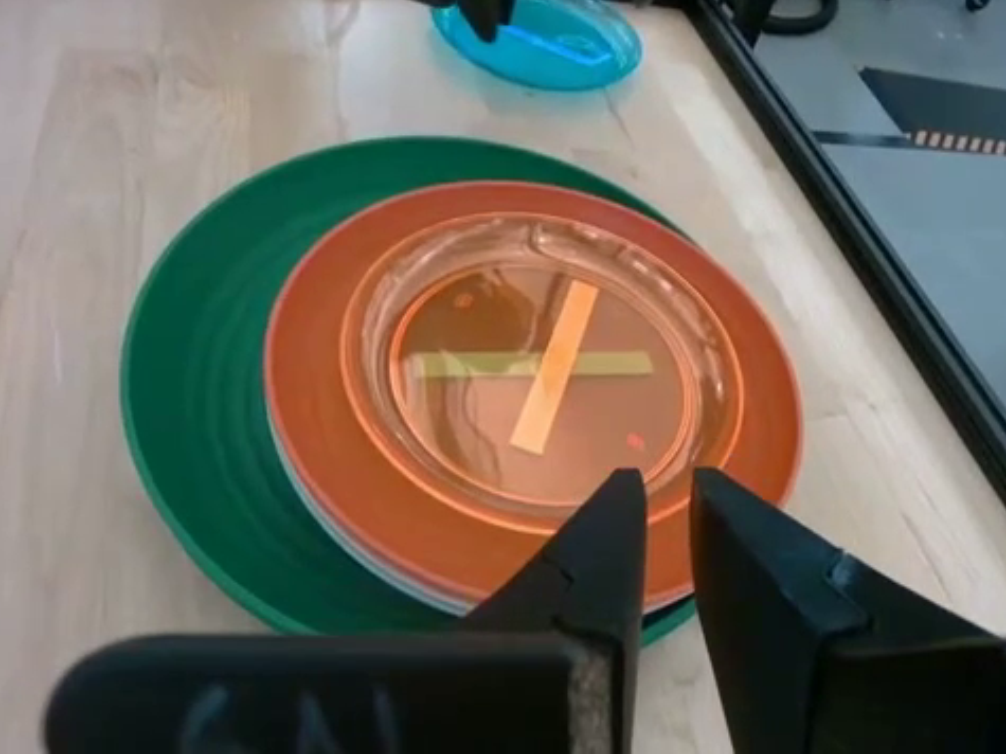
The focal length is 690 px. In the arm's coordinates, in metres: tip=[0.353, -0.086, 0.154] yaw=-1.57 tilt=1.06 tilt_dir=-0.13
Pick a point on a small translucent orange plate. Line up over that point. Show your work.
Small translucent orange plate: at (541, 384)
Going straight down, the gripper lands at: (517, 727)
Error right in the image ≈ -0.004 m
Error up in the image ≈ 0.119 m
Image right, in the arm's axes = (cos(yaw), sin(yaw)) = (cos(-1.57), sin(-1.57)) = (0.001, -1.000)
Image up, in the arm's axes = (-sin(yaw), cos(yaw)) = (1.000, 0.001)
Move = error right * image right + error up * image up = -0.004 * (0.001, -1.000) + 0.119 * (1.000, 0.001) = (0.119, 0.004) m
Target = tip + move = (0.353, -0.086) + (0.119, 0.004) = (0.472, -0.082) m
Distance to move = sqrt(0.119^2 + 0.004^2) = 0.119 m
Lined up to begin with (within 0.02 m)? 0.119 >= 0.02, so no
